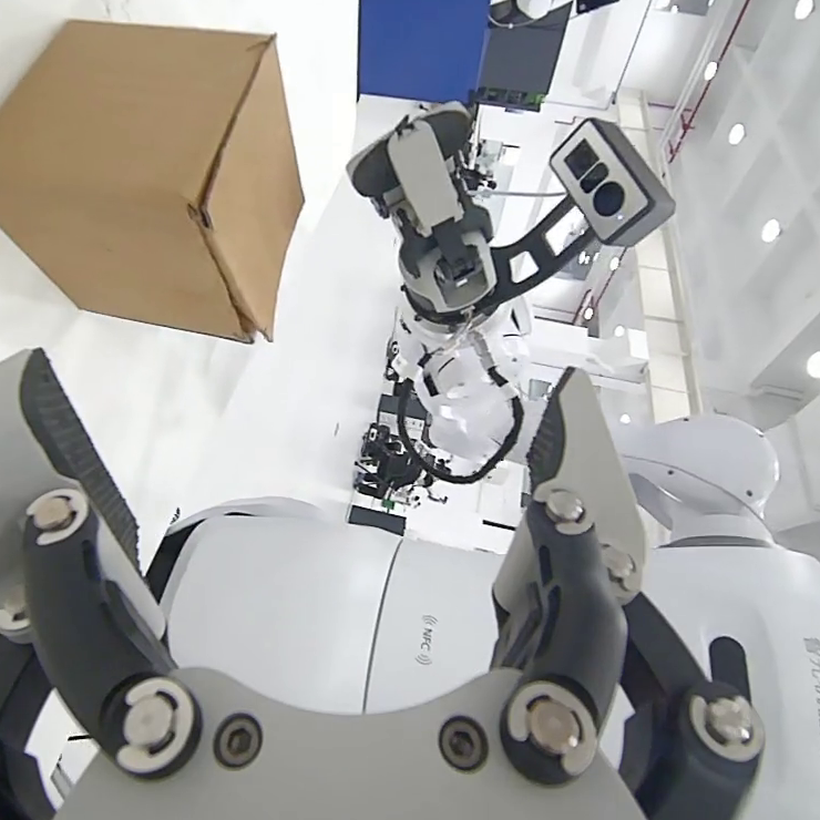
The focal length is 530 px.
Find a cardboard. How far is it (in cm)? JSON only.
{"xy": [139, 165], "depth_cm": 15.6}
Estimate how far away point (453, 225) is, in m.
0.26
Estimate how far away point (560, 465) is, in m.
0.10
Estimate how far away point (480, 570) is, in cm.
49.0
